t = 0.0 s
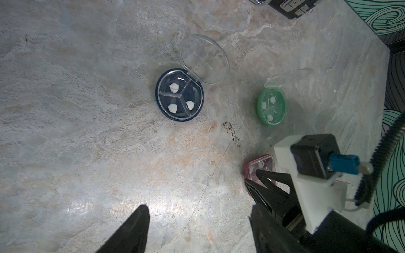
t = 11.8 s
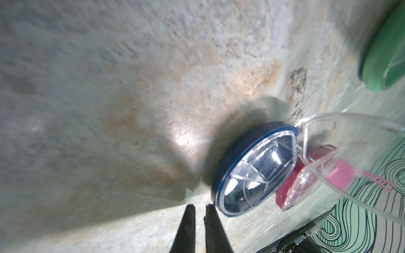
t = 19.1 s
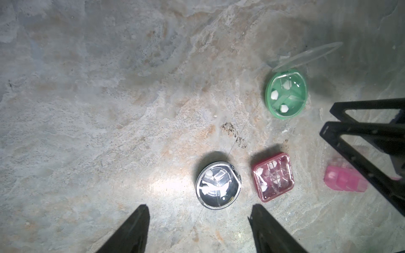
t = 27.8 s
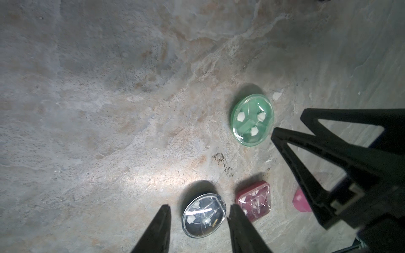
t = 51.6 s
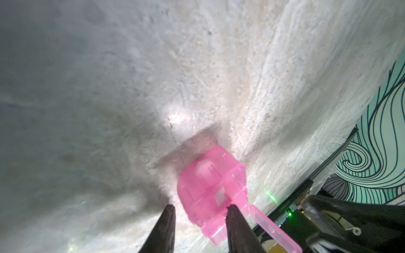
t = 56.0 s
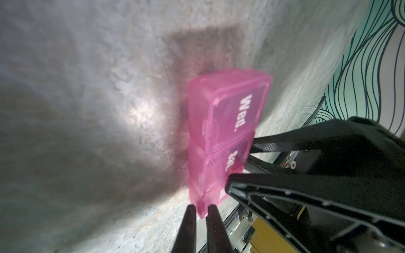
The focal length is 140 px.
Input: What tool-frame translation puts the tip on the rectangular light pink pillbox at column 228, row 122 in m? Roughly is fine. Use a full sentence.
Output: Shift 0.01 meters to the right, 0.06 meters up and 0.00 meters back.
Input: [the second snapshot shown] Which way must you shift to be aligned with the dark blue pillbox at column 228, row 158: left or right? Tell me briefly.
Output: right
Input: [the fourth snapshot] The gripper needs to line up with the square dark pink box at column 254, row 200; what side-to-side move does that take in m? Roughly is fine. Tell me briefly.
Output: Maybe 0.10 meters to the right.
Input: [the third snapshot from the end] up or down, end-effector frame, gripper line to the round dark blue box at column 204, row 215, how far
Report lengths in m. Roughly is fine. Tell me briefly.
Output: Target offset 0.14 meters down.
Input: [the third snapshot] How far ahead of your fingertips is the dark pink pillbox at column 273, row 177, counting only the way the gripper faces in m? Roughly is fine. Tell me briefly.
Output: I'd say 0.12 meters.
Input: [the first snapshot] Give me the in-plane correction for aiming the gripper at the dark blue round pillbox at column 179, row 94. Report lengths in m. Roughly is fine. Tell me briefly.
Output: Jog 0.03 meters to the left and 0.03 meters up.
